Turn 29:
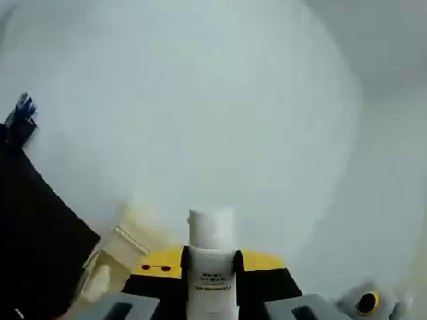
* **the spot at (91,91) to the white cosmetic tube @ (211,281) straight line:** 57.3cm
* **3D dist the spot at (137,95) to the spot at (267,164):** 48.6cm
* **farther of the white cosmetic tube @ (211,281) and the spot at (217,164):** The spot at (217,164)
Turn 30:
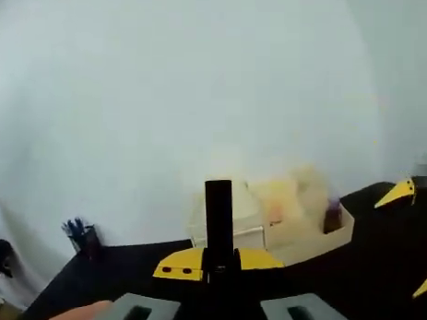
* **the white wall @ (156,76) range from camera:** 47.4cm
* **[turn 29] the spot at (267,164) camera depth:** 67.5cm
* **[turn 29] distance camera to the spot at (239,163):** 63.1cm
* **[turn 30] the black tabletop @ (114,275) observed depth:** 39.2cm
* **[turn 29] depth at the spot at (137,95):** 51.6cm
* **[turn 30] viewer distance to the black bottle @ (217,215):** 10.0cm
